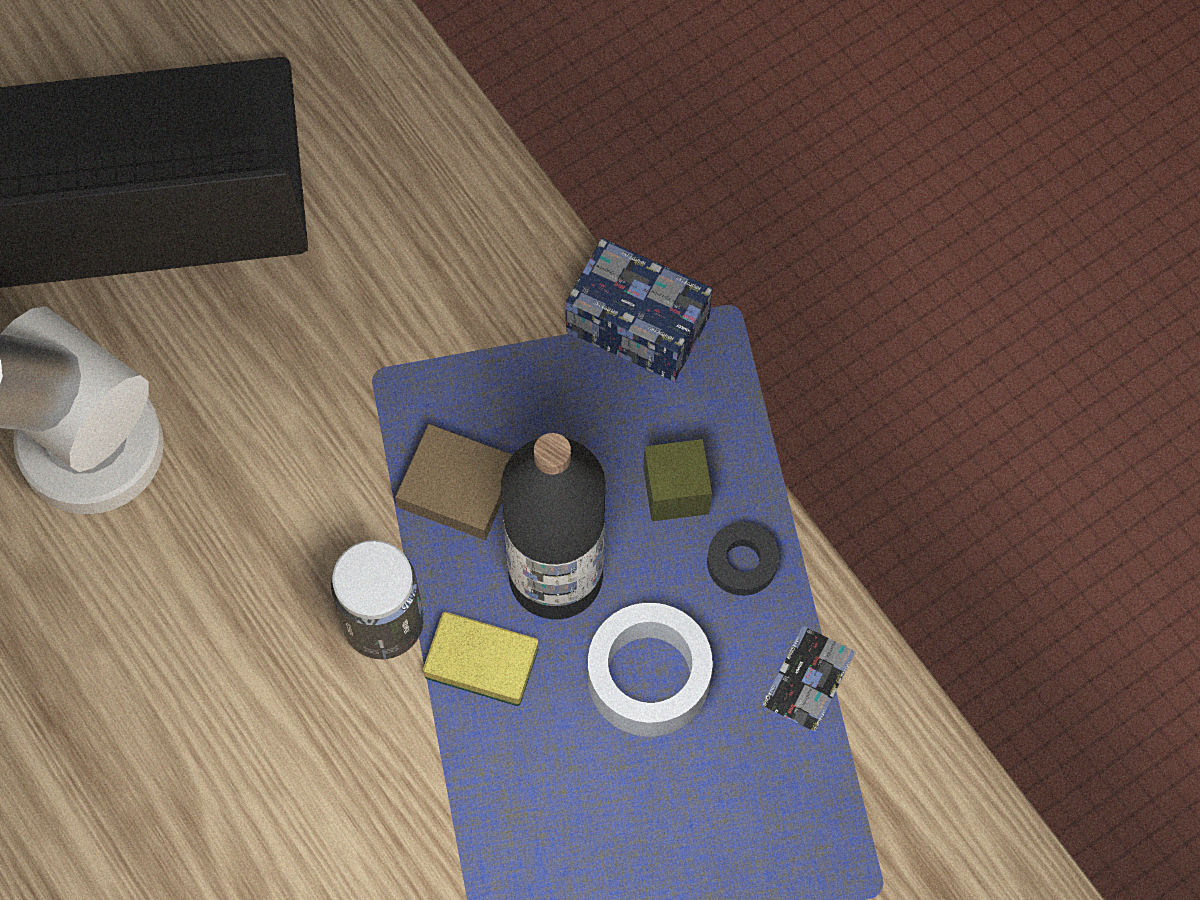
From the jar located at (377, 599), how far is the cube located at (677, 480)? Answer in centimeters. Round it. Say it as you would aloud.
thirty-one centimetres
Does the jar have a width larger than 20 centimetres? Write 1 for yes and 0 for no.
0
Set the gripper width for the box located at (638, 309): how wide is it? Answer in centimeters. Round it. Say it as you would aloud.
thirteen centimetres
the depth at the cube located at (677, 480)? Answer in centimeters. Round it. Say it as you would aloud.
two hundred twenty-two centimetres
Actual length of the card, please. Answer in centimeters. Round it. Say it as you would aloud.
eight centimetres
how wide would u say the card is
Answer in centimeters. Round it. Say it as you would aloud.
five centimetres
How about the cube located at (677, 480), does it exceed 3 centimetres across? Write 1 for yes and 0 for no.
1
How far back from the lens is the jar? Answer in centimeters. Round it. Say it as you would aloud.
two hundred nine centimetres
